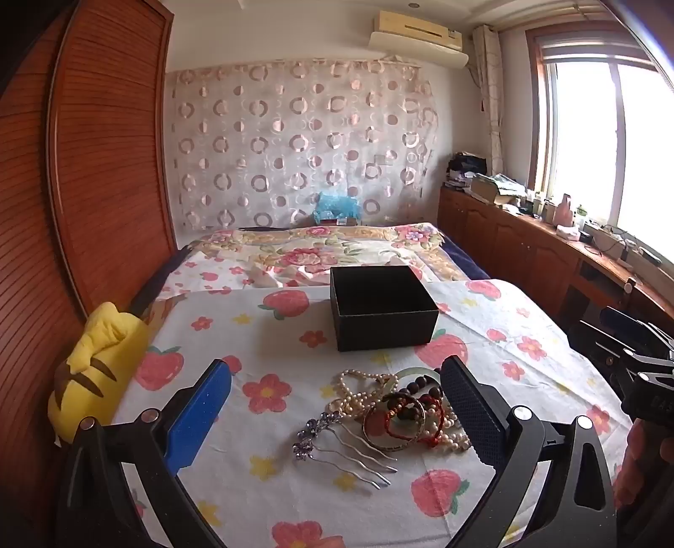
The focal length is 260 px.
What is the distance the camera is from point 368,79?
1598 mm

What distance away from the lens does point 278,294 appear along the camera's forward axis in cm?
43.4

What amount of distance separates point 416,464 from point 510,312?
338 mm

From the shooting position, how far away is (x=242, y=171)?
1861 millimetres

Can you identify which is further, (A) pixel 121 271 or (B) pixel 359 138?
(B) pixel 359 138

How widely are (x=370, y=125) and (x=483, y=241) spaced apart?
4.194 feet

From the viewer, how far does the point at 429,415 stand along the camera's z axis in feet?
0.71

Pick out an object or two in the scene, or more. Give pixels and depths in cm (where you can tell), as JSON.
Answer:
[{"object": "floral blanket", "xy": [316, 249], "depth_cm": 131.6}, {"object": "yellow plush toy", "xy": [93, 371]}, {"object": "cluttered wooden counter", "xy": [548, 236], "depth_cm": 107.4}, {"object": "strawberry-print cloth", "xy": [274, 337], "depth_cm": 34.1}, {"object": "silver hair comb", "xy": [322, 423], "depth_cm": 22.9}, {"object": "wooden wardrobe", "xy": [84, 169]}]

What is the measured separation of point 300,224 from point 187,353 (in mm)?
1983

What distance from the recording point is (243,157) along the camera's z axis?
1806 mm

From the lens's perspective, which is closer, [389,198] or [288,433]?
[288,433]

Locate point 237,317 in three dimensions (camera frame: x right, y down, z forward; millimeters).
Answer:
(-152, 47, 376)

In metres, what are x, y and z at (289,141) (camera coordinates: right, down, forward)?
(-0.375, -1.160, 1.808)

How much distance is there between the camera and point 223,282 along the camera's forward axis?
0.95 meters

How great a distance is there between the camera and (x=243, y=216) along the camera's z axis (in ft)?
6.75

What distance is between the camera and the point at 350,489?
0.17 meters

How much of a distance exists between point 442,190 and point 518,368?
2236 mm

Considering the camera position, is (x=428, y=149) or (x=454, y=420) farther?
(x=428, y=149)
